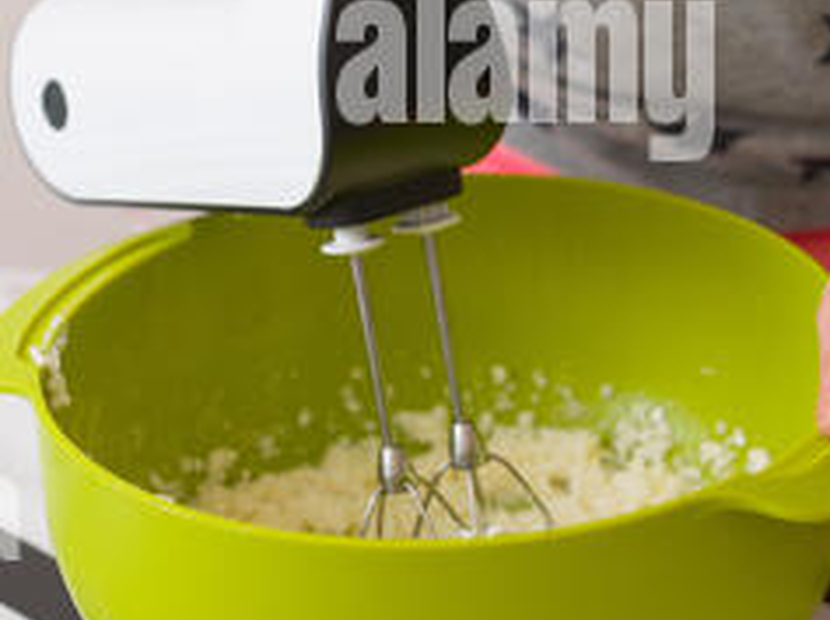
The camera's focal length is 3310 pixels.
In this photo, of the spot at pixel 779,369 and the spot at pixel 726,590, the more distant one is the spot at pixel 779,369.
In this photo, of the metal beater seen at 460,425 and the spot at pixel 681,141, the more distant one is the spot at pixel 681,141.
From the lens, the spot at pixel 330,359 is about 4 feet away.
